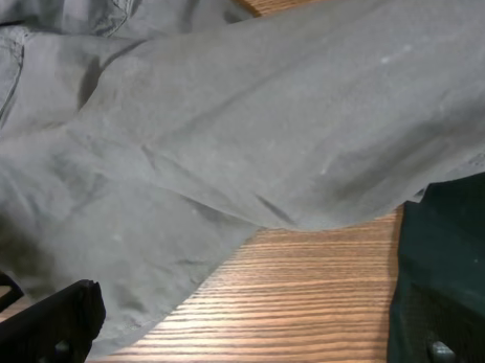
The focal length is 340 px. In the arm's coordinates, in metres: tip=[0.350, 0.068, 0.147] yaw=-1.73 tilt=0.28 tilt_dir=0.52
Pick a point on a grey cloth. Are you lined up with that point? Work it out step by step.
Grey cloth: pixel (163, 129)
Spot straight below the gripper: (290, 182)
Error right in the image ≈ -0.090 m
Error up in the image ≈ 0.034 m
Image right, in the arm's axes = (cos(yaw), sin(yaw)) = (cos(-1.73), sin(-1.73)) = (-0.159, -0.987)
Image up, in the arm's axes = (-sin(yaw), cos(yaw)) = (0.987, -0.159)
Move = error right × image right + error up × image up = -0.090 × (-0.159, -0.987) + 0.034 × (0.987, -0.159) = (0.048, 0.083) m
New position = tip + move = (0.350, 0.068) + (0.048, 0.083) = (0.398, 0.151) m
Length of the move = √(0.048² + 0.083²) = 0.096 m
Lined up (within 0.02 m)? 0.096 ≥ 0.02, so no
